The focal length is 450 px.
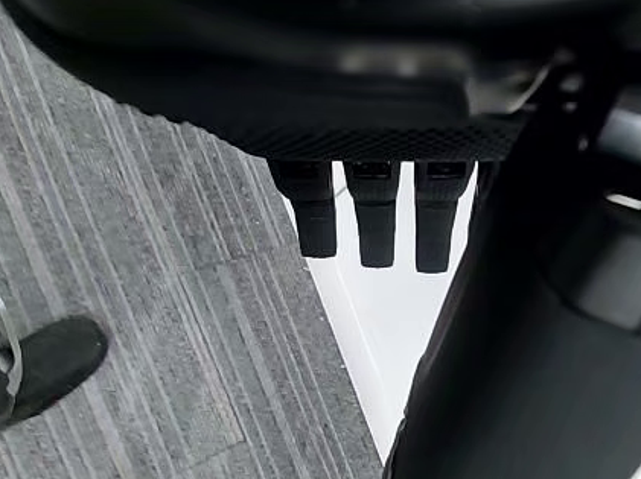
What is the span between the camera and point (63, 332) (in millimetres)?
514

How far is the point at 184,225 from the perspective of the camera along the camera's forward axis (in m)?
0.594

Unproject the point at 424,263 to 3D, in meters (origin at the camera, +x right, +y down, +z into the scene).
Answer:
(0.038, 0.008, 0.162)

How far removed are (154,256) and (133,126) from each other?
0.506 feet

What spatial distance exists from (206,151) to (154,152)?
0.189 feet

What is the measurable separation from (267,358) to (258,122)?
1.800 ft

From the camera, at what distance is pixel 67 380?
0.495m

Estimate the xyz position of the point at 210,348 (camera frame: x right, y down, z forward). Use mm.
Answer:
(-130, 133, 570)

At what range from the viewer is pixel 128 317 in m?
0.554

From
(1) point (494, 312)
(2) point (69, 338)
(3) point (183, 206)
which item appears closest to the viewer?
(1) point (494, 312)

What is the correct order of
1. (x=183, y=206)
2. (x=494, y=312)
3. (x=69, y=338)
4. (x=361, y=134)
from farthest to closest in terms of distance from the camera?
(x=183, y=206) → (x=69, y=338) → (x=361, y=134) → (x=494, y=312)

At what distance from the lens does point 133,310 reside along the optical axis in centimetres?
55.7

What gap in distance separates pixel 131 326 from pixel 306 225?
0.465 metres

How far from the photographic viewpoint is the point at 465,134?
0.067 metres

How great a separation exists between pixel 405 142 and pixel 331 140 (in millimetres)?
12

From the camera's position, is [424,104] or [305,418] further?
[305,418]

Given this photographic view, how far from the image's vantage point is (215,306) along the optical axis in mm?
582

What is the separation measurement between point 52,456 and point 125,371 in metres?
0.106

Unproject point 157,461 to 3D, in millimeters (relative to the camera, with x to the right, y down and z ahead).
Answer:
(-181, 251, 527)

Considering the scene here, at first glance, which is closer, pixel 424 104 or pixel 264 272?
pixel 424 104

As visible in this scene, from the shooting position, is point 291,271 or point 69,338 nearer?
point 69,338

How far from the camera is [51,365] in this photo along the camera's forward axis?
1.606 ft

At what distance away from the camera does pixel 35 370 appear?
0.482 meters
